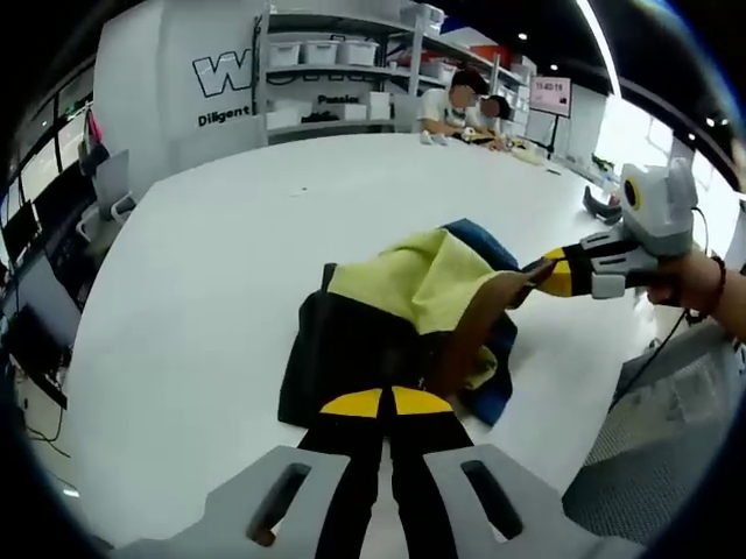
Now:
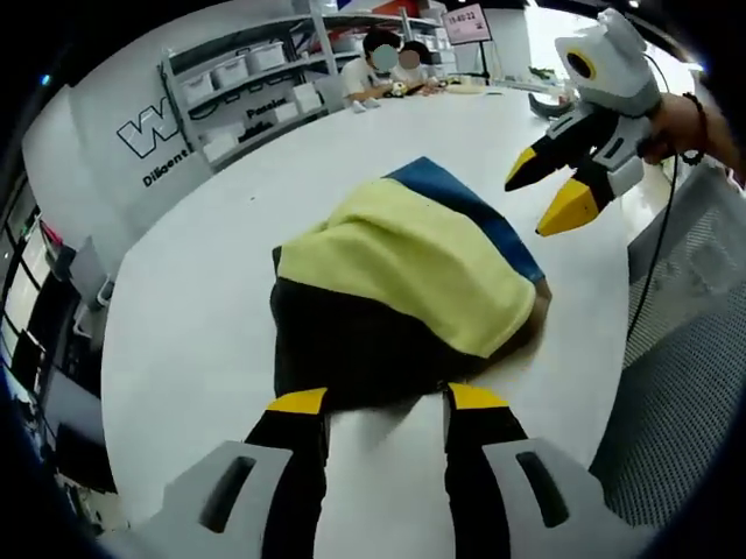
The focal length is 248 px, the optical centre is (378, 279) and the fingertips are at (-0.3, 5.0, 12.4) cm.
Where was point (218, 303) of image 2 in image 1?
[240, 280]
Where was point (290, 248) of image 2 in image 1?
[345, 269]
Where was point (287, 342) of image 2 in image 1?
[319, 351]
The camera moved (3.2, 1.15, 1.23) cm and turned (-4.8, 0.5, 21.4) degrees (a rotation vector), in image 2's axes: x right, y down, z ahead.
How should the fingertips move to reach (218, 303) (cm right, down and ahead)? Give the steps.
In image 1: (240, 280)
Lens distortion: too large to triangulate
Estimated depth ≈ 24.6 cm
Right of the camera ≈ -18.8 cm
Down from the camera ≈ 2.8 cm
From the fingertips = (right, down, depth) − fingertips = (-18.8, 2.8, 24.6) − (-0.3, 5.0, 12.4) = (-18.5, -2.2, 12.2) cm
Between the fingers? no
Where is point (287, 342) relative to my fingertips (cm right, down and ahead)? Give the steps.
In image 1: (319, 351)
Lens distortion: too large to triangulate
Estimated depth ≈ 13.5 cm
Right of the camera ≈ -5.4 cm
Down from the camera ≈ 3.7 cm
From the fingertips = (right, down, depth) − fingertips = (-5.4, 3.7, 13.5) − (-0.3, 5.0, 12.4) = (-5.1, -1.3, 1.1) cm
Between the fingers? no
